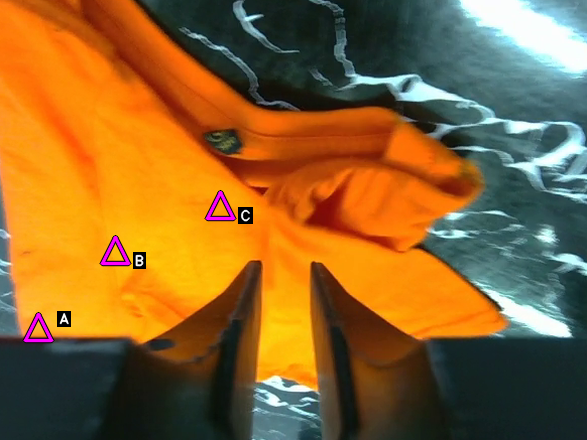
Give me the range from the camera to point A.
13.1 inches
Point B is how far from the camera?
9.5 inches
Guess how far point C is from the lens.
7.9 inches
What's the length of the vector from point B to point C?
3.4 inches
